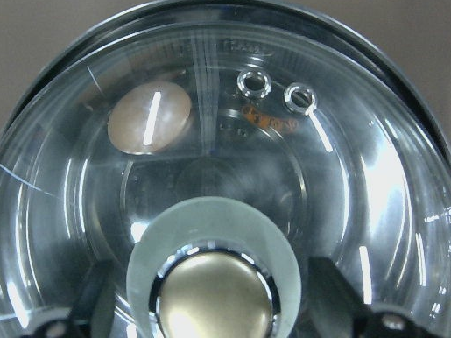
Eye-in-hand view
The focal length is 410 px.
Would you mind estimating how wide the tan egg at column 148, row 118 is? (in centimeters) 5.9 cm
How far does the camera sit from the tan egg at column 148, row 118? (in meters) 0.266 m
